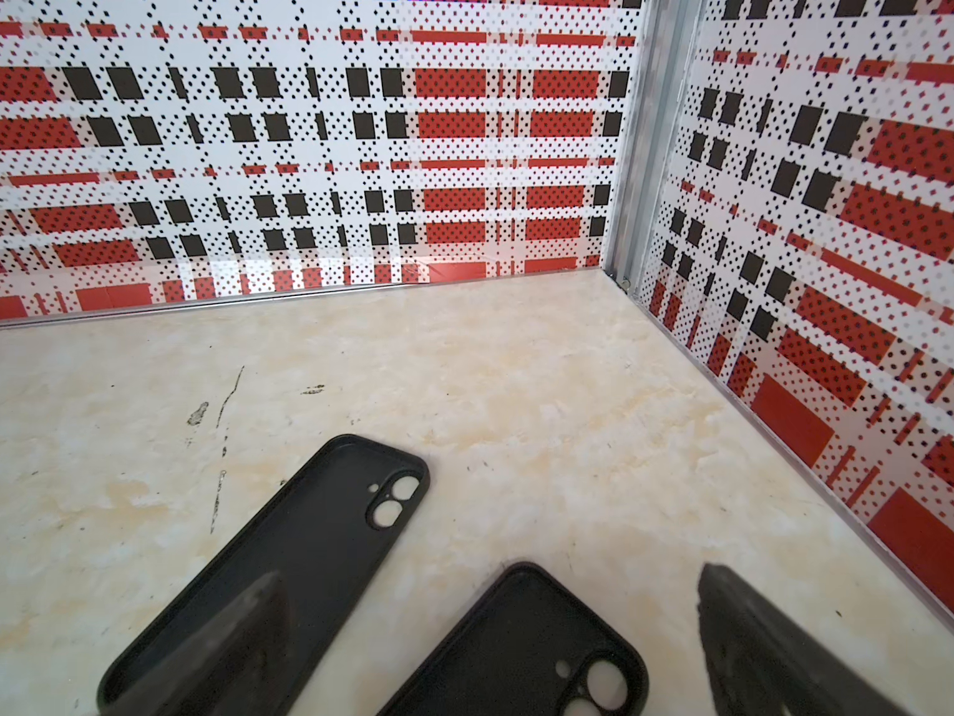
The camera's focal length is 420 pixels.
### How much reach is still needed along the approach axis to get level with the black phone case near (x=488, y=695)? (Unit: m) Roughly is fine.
About 0.03 meters.

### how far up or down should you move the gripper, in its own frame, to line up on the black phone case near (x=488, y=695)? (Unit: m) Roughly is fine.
Down: 0.10 meters.

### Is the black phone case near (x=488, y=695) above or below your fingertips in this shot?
Below.

